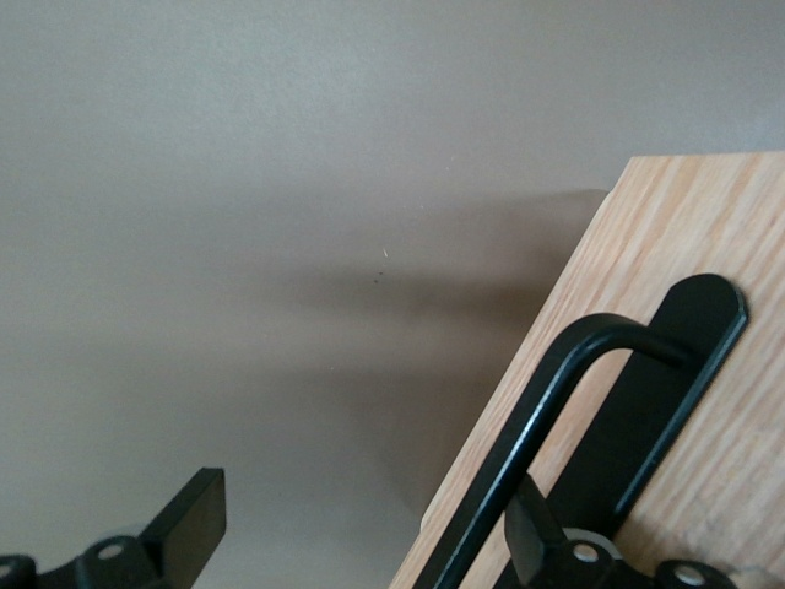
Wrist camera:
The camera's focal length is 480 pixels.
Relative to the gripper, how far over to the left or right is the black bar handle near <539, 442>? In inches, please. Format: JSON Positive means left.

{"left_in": -2}

